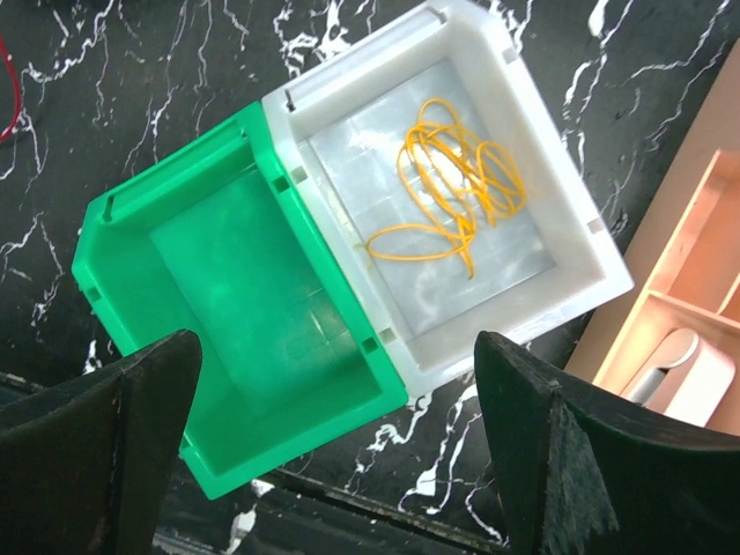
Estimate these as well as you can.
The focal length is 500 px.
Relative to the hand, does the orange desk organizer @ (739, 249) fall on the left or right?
The answer is right.

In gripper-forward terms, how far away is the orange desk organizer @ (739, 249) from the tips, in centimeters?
About 9.2 cm along the axis.

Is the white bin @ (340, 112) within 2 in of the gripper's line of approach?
Yes

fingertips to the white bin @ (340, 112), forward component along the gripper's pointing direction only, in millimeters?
Approximately 188 mm.

